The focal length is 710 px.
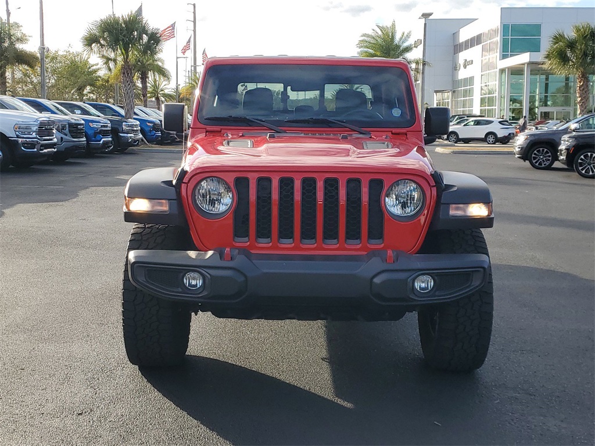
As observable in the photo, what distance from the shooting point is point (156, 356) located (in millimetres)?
3896

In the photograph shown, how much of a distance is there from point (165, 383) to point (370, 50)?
52.0m

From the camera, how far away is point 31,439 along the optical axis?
10.5 feet

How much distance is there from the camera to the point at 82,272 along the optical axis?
6496mm

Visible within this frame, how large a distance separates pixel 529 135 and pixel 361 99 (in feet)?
49.4

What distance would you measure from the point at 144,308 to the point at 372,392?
1.30 metres

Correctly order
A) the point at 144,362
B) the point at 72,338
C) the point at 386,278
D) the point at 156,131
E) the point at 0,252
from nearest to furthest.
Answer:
the point at 386,278 < the point at 144,362 < the point at 72,338 < the point at 0,252 < the point at 156,131

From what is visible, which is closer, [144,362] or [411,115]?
[144,362]

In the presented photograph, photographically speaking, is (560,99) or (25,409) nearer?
(25,409)

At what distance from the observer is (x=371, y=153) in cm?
396

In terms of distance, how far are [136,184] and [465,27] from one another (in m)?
65.8

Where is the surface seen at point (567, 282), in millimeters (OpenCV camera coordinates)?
(2425, 535, 6355)

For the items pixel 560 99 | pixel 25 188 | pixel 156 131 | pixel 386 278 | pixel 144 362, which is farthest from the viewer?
pixel 560 99

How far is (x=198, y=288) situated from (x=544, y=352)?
235 centimetres

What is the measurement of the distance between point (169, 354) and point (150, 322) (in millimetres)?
238

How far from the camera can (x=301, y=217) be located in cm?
356

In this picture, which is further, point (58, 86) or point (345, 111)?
point (58, 86)

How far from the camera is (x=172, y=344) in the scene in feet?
12.6

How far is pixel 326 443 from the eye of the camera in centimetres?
321

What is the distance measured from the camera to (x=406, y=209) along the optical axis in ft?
11.9

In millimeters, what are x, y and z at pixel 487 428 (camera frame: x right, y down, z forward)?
(905, 983, 3375)

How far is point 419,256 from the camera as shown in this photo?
11.3 feet

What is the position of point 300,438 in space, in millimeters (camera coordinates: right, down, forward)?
(15, 993, 3264)
